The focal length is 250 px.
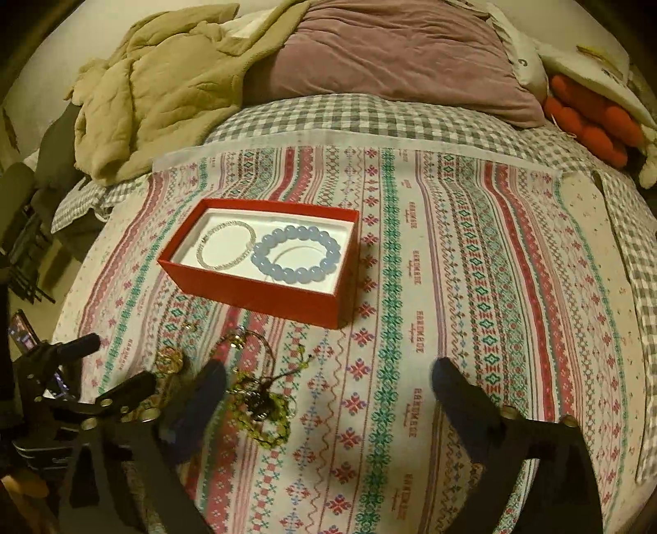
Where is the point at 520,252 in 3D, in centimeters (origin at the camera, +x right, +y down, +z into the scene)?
(23.1, -4.4, 24.0)

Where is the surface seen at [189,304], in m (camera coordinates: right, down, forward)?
(-0.150, 0.016, 0.242)

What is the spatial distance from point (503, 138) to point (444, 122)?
0.414ft

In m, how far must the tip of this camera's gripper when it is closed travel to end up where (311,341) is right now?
0.089

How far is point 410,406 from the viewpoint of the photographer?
0.581 feet

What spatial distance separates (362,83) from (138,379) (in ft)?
2.181

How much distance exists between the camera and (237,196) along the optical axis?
1.088ft

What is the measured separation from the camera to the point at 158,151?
38.6 centimetres

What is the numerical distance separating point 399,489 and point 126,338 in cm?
32.2

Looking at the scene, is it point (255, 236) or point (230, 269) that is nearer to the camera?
point (230, 269)

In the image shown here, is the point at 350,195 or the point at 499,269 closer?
the point at 499,269

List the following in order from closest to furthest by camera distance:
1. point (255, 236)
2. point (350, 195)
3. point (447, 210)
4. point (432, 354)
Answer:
point (432, 354)
point (255, 236)
point (447, 210)
point (350, 195)

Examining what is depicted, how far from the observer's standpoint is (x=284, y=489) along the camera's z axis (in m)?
0.146

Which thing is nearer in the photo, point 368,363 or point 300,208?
point 368,363

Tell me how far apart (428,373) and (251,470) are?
0.164 meters

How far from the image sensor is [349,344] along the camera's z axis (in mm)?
211

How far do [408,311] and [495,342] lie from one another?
0.089 meters

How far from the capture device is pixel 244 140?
1.188ft

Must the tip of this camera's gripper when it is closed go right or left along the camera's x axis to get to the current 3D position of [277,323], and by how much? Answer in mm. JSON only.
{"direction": "left", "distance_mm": 49}

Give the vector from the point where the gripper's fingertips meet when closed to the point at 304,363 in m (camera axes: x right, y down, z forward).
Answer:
(-0.023, 0.026, 0.077)

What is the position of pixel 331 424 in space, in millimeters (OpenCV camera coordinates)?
(2, 105, 178)

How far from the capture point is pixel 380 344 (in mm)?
206

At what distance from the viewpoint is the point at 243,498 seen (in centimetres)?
14.1

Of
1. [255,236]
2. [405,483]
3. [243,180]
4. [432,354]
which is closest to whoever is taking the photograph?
[405,483]

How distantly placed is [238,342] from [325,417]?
0.340 feet

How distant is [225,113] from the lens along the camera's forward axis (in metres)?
0.438

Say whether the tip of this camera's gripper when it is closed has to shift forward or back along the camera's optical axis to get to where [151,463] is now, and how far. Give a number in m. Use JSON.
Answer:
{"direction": "back", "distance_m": 0.085}
